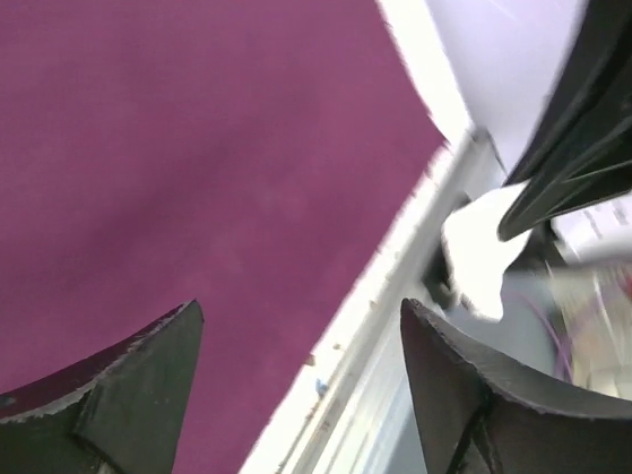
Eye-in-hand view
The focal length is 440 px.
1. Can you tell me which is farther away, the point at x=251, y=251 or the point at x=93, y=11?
point at x=251, y=251
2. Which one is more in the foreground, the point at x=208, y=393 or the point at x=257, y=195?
point at x=208, y=393
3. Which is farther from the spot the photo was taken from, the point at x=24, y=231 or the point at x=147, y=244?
point at x=147, y=244
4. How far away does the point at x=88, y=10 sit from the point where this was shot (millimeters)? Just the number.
290
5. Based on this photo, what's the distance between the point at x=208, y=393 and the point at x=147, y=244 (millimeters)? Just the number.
114
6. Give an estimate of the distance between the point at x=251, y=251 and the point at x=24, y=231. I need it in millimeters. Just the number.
161
